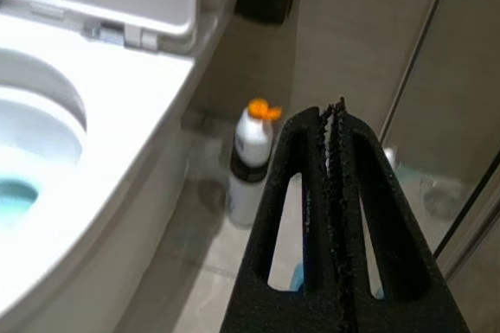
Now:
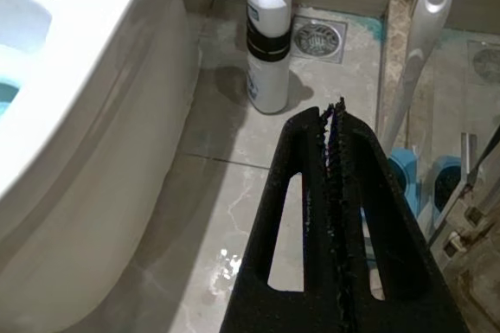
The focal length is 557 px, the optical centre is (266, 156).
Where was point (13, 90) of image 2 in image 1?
[28, 189]
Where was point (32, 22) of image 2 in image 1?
[56, 135]
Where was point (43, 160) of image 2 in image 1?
[65, 264]
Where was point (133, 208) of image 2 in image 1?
[113, 300]
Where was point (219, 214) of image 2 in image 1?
[187, 313]
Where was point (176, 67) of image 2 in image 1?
[166, 180]
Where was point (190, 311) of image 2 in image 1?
out of view
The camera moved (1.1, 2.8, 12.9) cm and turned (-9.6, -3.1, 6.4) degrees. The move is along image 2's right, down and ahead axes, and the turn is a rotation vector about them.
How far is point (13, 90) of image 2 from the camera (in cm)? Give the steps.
In image 1: (28, 189)
Lens distortion: small
With the camera's turn undone = (28, 189) rotated by (9.6, 3.1, -6.4) degrees = (63, 120)
Shift in x = 63 - 13 = 50 px
Pixels from centre = 63 - 266 = -203 px
Depth = (focal length * move right - pixels from centre * move ahead) / shift = (557 * 1.1 - (-203) * 12.9) / 50 = (612.7 - (-2618.7)) / 50 = 3231.4 / 50 = 64.6 cm
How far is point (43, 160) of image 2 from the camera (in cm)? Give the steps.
In image 1: (65, 264)
Lens distortion: small
With the camera's turn undone = (65, 264) rotated by (9.6, 3.1, -6.4) degrees = (110, 188)
Shift in x = 110 - 43 = 67 px
Pixels from centre = 110 - 266 = -156 px
Depth = (focal length * move right - pixels from centre * move ahead) / shift = (557 * 1.1 - (-156) * 12.9) / 67 = (612.7 - (-2012.4)) / 67 = 2625.1 / 67 = 39.2 cm
